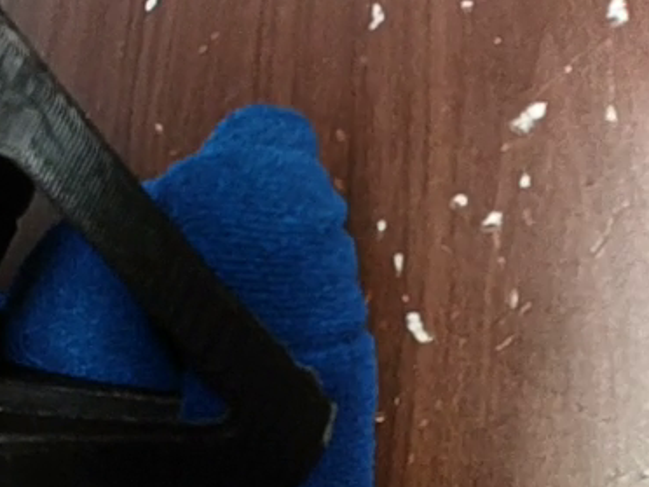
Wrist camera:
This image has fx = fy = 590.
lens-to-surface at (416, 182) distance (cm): 11.4
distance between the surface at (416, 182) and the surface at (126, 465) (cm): 7.4
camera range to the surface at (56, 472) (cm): 6.5
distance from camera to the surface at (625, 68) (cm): 10.6
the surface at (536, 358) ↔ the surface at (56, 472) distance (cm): 8.1
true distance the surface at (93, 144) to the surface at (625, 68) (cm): 10.1
